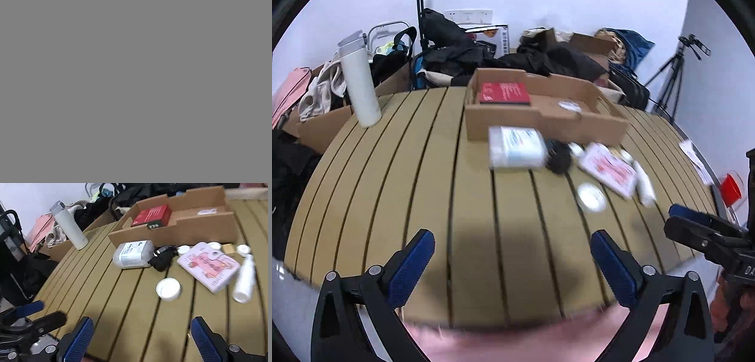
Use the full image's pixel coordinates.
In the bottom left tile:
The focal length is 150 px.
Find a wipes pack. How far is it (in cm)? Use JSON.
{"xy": [134, 253], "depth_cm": 30.8}
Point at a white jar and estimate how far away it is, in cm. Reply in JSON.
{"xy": [168, 289], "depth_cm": 24.5}
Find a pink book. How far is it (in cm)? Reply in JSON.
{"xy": [209, 265], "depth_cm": 23.8}
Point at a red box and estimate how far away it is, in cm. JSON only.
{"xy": [152, 216], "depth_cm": 41.0}
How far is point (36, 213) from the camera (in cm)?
132.9
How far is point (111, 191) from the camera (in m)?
0.905
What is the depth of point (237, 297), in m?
0.186
